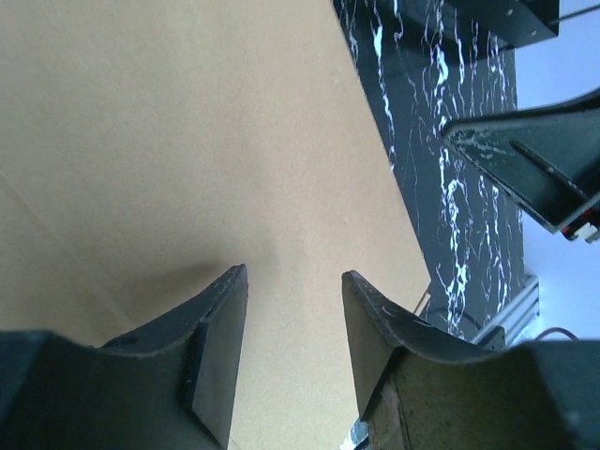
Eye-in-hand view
As seen in the photo, which lies farther from the camera: the spot at column 14, row 317 or the spot at column 275, row 365?
The spot at column 275, row 365.

As seen in the photo, which lies farther from the camera: the spot at column 544, row 264 or the spot at column 110, row 61?
The spot at column 544, row 264.

As seen in the photo, which lies farther from the camera: the spot at column 244, row 44 or the spot at column 175, row 206?
The spot at column 244, row 44.

